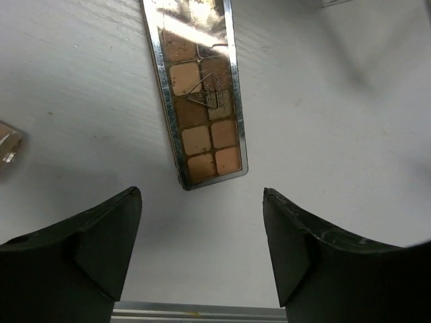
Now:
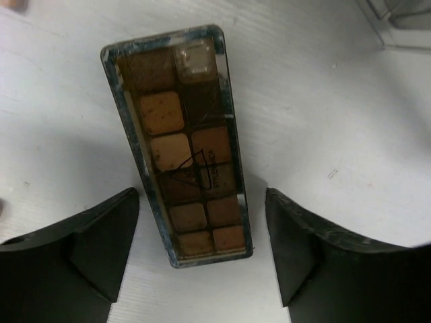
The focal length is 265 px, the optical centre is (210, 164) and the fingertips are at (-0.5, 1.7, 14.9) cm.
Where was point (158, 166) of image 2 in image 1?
[174, 91]
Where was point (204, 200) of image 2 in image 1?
[209, 123]
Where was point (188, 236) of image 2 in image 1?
[195, 159]
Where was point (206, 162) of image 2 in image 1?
[213, 87]
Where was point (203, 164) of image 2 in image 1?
[210, 89]
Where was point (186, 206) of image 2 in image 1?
[195, 129]
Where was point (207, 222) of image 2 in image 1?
[211, 145]
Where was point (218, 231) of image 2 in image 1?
[220, 153]
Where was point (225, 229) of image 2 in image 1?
[226, 151]
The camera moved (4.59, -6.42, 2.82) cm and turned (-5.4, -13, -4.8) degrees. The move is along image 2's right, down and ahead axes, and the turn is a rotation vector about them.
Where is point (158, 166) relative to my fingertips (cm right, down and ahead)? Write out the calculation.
Same point in image 1: (174, 91)
Lens distortion: small
Corrected for the turn = (174, 91) rotated by (5.4, 13, 4.8) degrees = (242, 63)
Parallax in y = 63 - 166 = -103 px
Pixels from centre = 63 - 164 = -101 px
Depth = (focal length · move down - pixels from centre · move ahead) / parallax = (265 · (-6.42) - (-101) · 2.82) / (-103) = (-1701.3 - (-284.82)) / (-103) = -1416.48 / (-103) = 13.8 cm
Right of the camera = (x - centre x) · depth / focal length = (158 - 210) · 13.8 / 265 = -2.7 cm
Down from the camera = (y - centre y) · depth / focal length = (166 - 164) · 13.8 / 265 = 0.1 cm
Offset = (right, down, depth) - fingertips = (-2.7, 0.1, 13.8) - (-0.5, 1.7, 14.9) = (-2.2, -1.6, -1.1) cm
Would the fingertips close on that exact spot? no
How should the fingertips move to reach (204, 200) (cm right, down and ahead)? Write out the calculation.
Same point in image 1: (209, 123)
Lens distortion: small
Corrected for the turn = (209, 123) rotated by (5.4, 13, 4.8) degrees = (275, 98)
Parallax in y = 98 - 200 = -102 px
Pixels from centre = 98 - 164 = -66 px
Depth = (focal length · move down - pixels from centre · move ahead) / parallax = (265 · (-6.42) - (-66) · 2.82) / (-102) = (-1701.3 - (-186.12)) / (-102) = -1515.18 / (-102) = 14.9 cm
Right of the camera = (x - centre x) · depth / focal length = (204 - 210) · 14.9 / 265 = -0.3 cm
Down from the camera = (y - centre y) · depth / focal length = (200 - 164) · 14.9 / 265 = 2.0 cm
Offset = (right, down, depth) - fingertips = (-0.3, 2.0, 14.9) - (-0.5, 1.7, 14.9) = (0.2, 0.3, 0.0) cm
Would the fingertips close on that exact spot? yes
